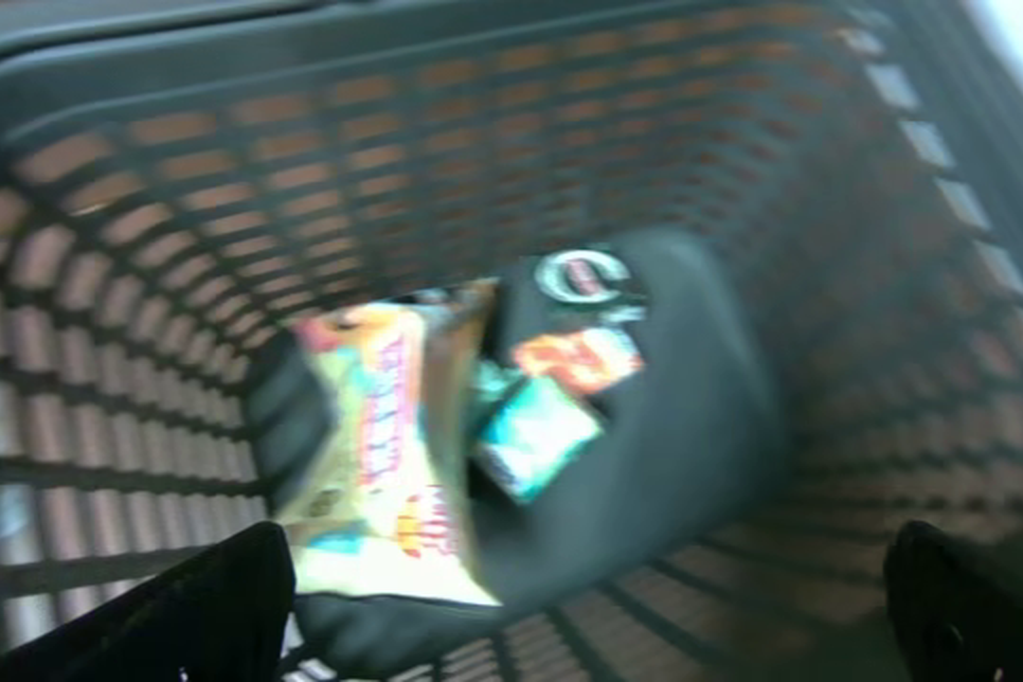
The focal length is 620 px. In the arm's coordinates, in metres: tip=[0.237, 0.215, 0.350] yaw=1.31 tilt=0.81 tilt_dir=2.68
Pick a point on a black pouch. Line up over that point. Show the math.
Black pouch: pixel (586, 281)
Where the gripper would land: (475, 555)
Offset right in the picture ≈ 0.066 m
Offset up in the picture ≈ 0.190 m
Picture right, in the arm's axes = (cos(yaw), sin(yaw)) = (cos(1.31), sin(1.31)) = (0.258, 0.966)
Picture up, in the arm's axes = (-sin(yaw), cos(yaw)) = (-0.966, 0.258)
Move = offset right × picture right + offset up × picture up = 0.066 × (0.258, 0.966) + 0.190 × (-0.966, 0.258) = (-0.167, 0.113) m
Goal = tip + move = (0.237, 0.215) + (-0.167, 0.113) = (0.070, 0.328) m
Distance to move = √((-0.167)² + 0.113²) = 0.202 m
Lined up already (within 0.02 m)? 0.202 ≥ 0.02, so no
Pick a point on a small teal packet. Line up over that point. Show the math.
Small teal packet: pixel (533, 434)
Where the gripper would land: (475, 555)
Offset right in the picture ≈ 0.035 m
Offset up in the picture ≈ 0.080 m
Picture right, in the arm's axes = (cos(yaw), sin(yaw)) = (cos(1.31), sin(1.31)) = (0.258, 0.966)
Picture up, in the arm's axes = (-sin(yaw), cos(yaw)) = (-0.966, 0.258)
Move = offset right × picture right + offset up × picture up = 0.035 × (0.258, 0.966) + 0.080 × (-0.966, 0.258) = (-0.068, 0.054) m
Goal = tip + move = (0.237, 0.215) + (-0.068, 0.054) = (0.169, 0.269) m
Distance to move = √((-0.068)² + 0.054²) = 0.087 m
Lined up already (within 0.02 m)? 0.087 ≥ 0.02, so no
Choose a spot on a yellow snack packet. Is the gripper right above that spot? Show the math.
Yellow snack packet: pixel (383, 455)
Where the gripper would land: (475, 555)
Offset right in the picture ≈ -0.064 m
Offset up in the picture ≈ 0.061 m
Picture right, in the arm's axes = (cos(yaw), sin(yaw)) = (cos(1.31), sin(1.31)) = (0.258, 0.966)
Picture up, in the arm's axes = (-sin(yaw), cos(yaw)) = (-0.966, 0.258)
Move = offset right × picture right + offset up × picture up = -0.064 × (0.258, 0.966) + 0.061 × (-0.966, 0.258) = (-0.075, -0.046) m
Goal = tip + move = (0.237, 0.215) + (-0.075, -0.046) = (0.162, 0.169) m
Distance to move = √((-0.075)² + (-0.046)²) = 0.088 m
Lined up (within 0.02 m)? 0.088 ≥ 0.02, so no
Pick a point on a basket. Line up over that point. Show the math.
Basket: pixel (144, 285)
Where the gripper would land: (475, 555)
Offset right in the picture ≈ -0.172 m
Offset up in the picture ≈ 0.121 m
Picture right, in the arm's axes = (cos(yaw), sin(yaw)) = (cos(1.31), sin(1.31)) = (0.258, 0.966)
Picture up, in the arm's axes = (-sin(yaw), cos(yaw)) = (-0.966, 0.258)
Move = offset right × picture right + offset up × picture up = -0.172 × (0.258, 0.966) + 0.121 × (-0.966, 0.258) = (-0.161, -0.135) m
Goal = tip + move = (0.237, 0.215) + (-0.161, -0.135) = (0.076, 0.080) m
Distance to move = √((-0.161)² + (-0.135)²) = 0.210 m
Lined up already (within 0.02 m)? 0.210 ≥ 0.02, so no
